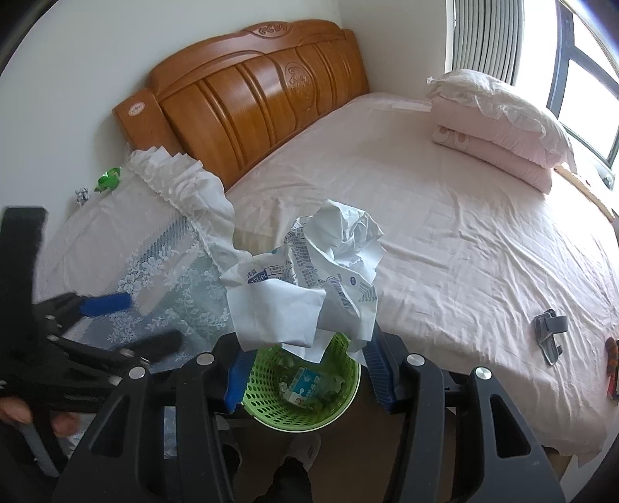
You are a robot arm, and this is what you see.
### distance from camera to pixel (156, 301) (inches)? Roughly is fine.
From where the picture was taken, pixel (156, 301) is about 13 in away.

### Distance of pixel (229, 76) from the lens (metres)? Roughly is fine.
Looking through the camera, pixel (229, 76) is about 0.68 m away.

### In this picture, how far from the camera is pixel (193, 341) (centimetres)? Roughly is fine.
The camera sees pixel (193, 341) at a depth of 41 cm.

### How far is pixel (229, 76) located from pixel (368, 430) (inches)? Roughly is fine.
In the real scene, pixel (229, 76) and pixel (368, 430) are separated by 58 in, point to point.

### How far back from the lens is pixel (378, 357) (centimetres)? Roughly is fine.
Measured from the camera, pixel (378, 357) is 8 cm away.

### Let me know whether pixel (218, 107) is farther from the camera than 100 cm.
no

